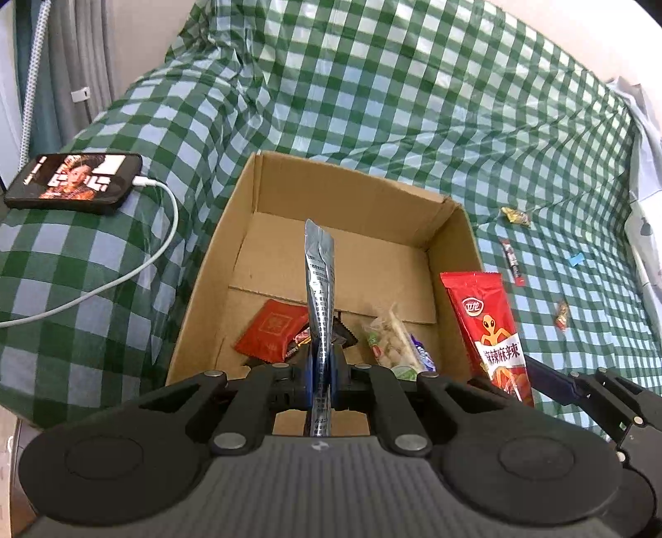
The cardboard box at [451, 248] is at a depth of 37.9 cm.
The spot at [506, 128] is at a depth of 52.9 cm.
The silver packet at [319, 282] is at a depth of 14.5 cm.
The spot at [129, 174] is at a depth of 23.3 cm.
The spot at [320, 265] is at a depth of 14.8 cm.
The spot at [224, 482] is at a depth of 4.5 cm.
